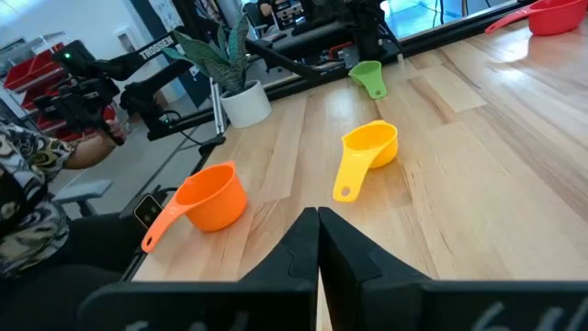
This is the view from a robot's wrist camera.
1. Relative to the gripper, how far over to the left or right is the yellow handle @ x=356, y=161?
Approximately 62 millimetres to the right.
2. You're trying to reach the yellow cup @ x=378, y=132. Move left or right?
For the yellow cup @ x=378, y=132, it's right.
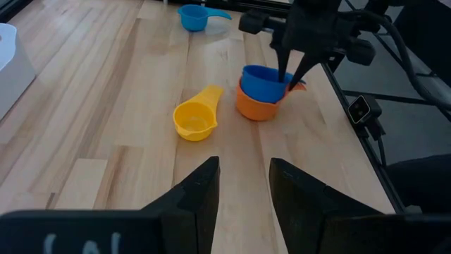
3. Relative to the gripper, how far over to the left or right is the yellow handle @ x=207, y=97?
Approximately 45 millimetres to the left.
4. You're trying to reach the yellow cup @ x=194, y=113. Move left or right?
For the yellow cup @ x=194, y=113, it's left.
